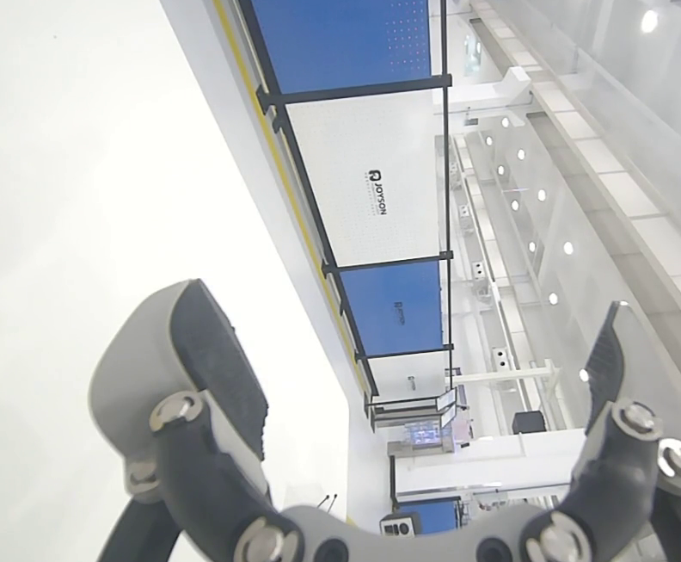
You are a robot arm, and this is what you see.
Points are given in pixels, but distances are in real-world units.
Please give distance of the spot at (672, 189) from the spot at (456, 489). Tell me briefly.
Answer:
Around 3.68 meters.
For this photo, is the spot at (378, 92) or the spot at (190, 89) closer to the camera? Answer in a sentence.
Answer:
The closer one is the spot at (190, 89).
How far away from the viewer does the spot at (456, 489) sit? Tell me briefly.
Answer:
About 3.82 meters from the camera.
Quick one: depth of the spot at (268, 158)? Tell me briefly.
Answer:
Estimated at 2.25 meters.
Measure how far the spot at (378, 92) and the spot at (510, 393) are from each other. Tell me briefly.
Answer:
roughly 4.48 meters
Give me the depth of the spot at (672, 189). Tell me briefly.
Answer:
Maybe 3.33 meters.
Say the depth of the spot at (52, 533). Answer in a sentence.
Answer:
I'd estimate 0.24 meters.
